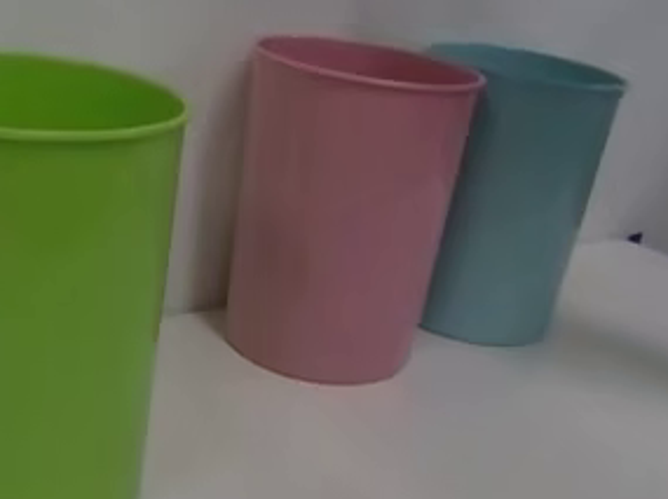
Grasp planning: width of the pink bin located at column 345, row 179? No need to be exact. 13 cm
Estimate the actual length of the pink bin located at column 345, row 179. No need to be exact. 24 cm
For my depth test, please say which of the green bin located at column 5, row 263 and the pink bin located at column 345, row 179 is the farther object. the pink bin
